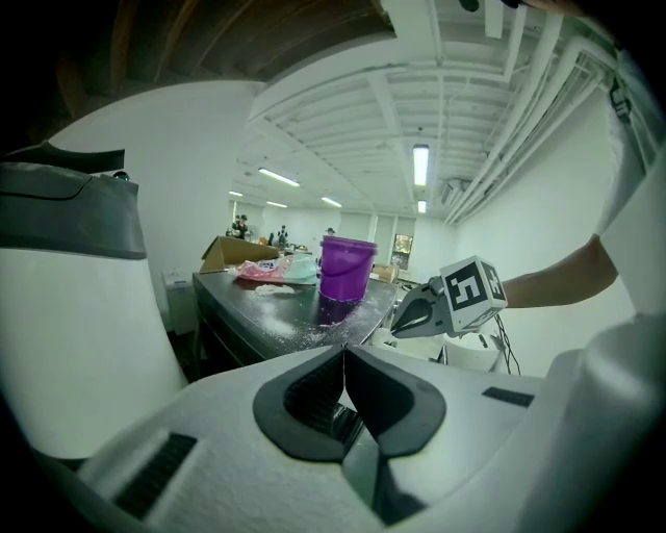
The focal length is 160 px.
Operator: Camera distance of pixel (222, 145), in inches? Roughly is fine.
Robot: 38 inches
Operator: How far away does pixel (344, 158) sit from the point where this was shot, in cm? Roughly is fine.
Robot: 276 centimeters
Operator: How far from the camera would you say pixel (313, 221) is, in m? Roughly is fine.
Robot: 4.87 meters
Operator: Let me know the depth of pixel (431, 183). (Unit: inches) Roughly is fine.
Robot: 107 inches
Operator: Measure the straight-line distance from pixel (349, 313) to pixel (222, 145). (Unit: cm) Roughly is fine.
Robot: 165 centimeters
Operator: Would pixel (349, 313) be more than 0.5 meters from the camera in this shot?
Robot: no
